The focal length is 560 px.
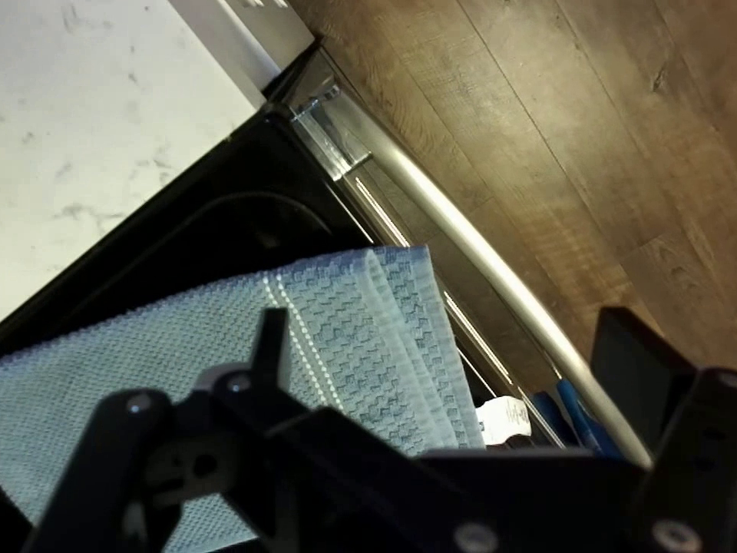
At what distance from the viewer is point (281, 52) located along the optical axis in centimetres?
58.2

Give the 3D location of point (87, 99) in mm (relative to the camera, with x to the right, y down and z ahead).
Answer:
(-155, -98, 305)

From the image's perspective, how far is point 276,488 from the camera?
0.097m

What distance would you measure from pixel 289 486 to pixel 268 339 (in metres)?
0.046

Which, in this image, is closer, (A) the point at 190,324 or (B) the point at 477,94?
(A) the point at 190,324

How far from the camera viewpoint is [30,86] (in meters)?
0.301

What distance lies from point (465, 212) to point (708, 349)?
0.748m

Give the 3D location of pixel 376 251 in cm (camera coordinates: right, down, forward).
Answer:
(0.5, -1.5, 34.2)

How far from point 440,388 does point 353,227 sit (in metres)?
0.129

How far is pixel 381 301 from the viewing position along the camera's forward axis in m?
0.332

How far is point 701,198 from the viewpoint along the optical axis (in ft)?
4.302

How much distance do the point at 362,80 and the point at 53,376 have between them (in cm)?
94.8

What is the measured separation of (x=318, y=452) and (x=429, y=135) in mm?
1193

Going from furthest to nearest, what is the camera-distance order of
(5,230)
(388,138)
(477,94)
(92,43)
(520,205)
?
(520,205) > (477,94) > (388,138) > (5,230) > (92,43)

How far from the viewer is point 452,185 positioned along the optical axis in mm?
1275

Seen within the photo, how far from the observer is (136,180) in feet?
1.067

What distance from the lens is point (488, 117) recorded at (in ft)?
3.992

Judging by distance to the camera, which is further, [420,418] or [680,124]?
[680,124]

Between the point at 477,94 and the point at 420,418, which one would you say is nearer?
the point at 420,418

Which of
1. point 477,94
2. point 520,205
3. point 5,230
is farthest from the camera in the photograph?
point 520,205

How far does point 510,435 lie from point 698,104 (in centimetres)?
110.3

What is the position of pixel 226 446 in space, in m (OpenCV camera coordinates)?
(-0.029, 0.034, 0.112)

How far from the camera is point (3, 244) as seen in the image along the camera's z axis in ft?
1.117
